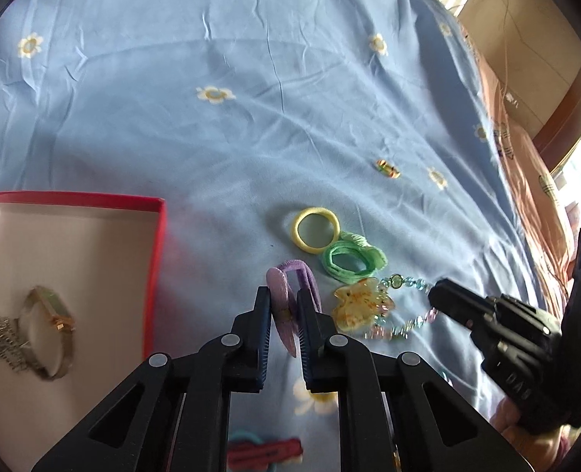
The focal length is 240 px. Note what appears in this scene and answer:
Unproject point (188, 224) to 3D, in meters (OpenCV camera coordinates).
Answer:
(-0.074, -0.008, 0.162)

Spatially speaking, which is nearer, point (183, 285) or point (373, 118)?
point (183, 285)

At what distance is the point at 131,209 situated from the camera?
0.14 meters

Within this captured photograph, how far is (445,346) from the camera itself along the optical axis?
16.7cm

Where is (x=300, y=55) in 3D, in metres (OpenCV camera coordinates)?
(0.018, -0.278, 0.290)

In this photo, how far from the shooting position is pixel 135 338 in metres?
0.11

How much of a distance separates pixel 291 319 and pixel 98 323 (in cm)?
12.4

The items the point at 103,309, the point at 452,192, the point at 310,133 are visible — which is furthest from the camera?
the point at 452,192

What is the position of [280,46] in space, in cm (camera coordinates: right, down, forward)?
(-1.3, -28.8, 27.6)

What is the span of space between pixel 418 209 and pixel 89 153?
0.35 meters

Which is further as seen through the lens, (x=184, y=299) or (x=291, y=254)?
(x=291, y=254)

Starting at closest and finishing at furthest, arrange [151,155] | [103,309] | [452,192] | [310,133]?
[103,309] → [151,155] → [310,133] → [452,192]

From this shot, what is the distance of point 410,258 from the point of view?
0.662 feet

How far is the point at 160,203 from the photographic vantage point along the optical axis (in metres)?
0.14

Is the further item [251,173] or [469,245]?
[469,245]

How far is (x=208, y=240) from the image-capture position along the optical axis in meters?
0.16

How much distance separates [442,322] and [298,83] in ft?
1.13

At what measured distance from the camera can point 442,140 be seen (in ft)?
1.35

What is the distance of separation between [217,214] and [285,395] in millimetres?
136

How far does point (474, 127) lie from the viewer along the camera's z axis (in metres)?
0.39

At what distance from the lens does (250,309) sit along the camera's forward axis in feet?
0.48

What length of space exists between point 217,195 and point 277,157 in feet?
0.23

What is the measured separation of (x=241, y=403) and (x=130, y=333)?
0.08 meters
